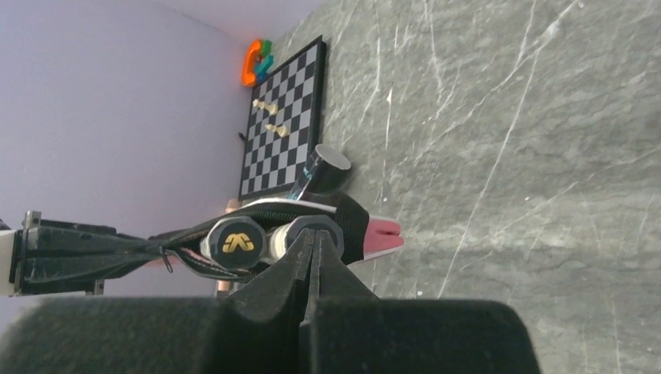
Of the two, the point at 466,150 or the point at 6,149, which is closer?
the point at 466,150

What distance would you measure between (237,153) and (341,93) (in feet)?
1.40

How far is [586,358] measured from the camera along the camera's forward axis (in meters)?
0.30

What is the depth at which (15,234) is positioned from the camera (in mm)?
334

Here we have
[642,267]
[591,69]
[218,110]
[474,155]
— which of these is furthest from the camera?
[218,110]

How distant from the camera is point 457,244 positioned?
0.42 m

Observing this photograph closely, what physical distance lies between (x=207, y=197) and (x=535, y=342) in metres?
0.79

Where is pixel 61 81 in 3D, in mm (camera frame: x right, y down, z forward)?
(-571, -224, 753)

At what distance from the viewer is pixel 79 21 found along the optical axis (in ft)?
2.56

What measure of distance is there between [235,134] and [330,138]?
0.41m

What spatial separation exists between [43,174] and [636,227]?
3.100 ft

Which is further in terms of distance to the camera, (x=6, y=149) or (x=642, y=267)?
(x=6, y=149)

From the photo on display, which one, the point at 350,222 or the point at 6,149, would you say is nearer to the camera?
the point at 350,222

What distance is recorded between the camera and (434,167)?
468 millimetres

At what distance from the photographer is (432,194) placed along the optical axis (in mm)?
463

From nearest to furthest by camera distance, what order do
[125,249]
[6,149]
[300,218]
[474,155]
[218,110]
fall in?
[300,218]
[125,249]
[474,155]
[6,149]
[218,110]

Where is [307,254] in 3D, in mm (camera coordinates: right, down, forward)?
(-7, 20, 109)

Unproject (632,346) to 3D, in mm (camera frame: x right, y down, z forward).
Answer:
(239, 126, 282)

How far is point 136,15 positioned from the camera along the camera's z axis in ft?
2.79

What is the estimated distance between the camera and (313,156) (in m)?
0.58

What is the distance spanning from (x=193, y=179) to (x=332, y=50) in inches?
18.62

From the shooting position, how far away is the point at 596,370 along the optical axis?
0.30 m

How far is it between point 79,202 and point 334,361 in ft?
2.97
